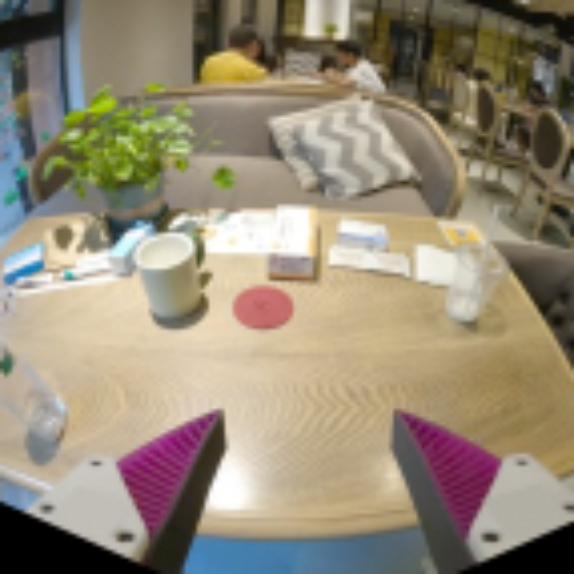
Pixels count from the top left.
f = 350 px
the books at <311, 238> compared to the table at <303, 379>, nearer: The table.
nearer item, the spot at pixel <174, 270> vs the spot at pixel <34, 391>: The spot at pixel <34, 391>.
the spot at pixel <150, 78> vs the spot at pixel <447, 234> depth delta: 1.538m.
